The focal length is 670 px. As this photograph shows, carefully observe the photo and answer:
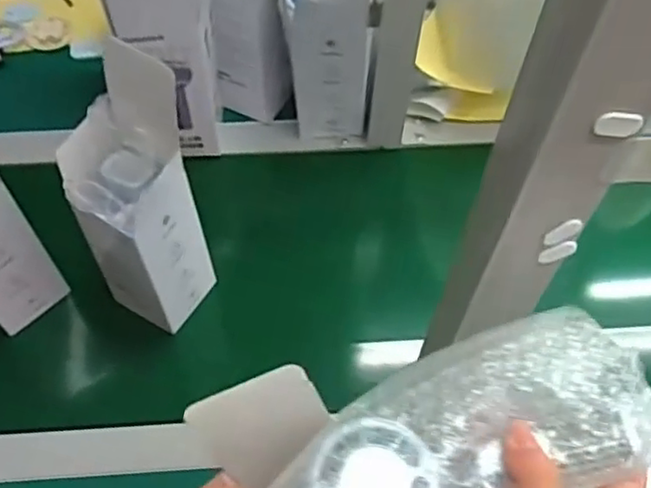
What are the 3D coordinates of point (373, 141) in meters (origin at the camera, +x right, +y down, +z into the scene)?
(0.051, -0.106, 0.744)

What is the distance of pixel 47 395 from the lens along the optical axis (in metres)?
0.974

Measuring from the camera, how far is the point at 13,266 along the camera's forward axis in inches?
22.33

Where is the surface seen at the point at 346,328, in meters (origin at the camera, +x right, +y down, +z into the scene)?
(0.032, 0.136, 1.036)

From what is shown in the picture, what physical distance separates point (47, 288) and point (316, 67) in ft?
1.075

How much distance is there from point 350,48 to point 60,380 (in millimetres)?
660

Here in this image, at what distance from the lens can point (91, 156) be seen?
1.681 feet

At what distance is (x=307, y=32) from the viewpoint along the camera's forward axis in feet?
2.043

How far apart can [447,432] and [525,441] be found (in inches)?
1.42

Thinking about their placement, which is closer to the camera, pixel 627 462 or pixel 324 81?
pixel 627 462

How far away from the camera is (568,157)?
26.1cm

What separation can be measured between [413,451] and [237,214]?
612 millimetres

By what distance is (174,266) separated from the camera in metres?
0.563

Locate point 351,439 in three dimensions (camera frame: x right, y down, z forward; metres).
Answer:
(0.012, 0.087, 0.287)

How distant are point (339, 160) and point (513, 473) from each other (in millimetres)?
600

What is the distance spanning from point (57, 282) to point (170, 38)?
0.806 feet

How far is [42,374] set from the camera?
3.168 feet

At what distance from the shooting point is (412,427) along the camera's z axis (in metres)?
0.289

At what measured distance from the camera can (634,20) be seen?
0.696 feet

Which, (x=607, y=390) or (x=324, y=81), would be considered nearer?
(x=607, y=390)
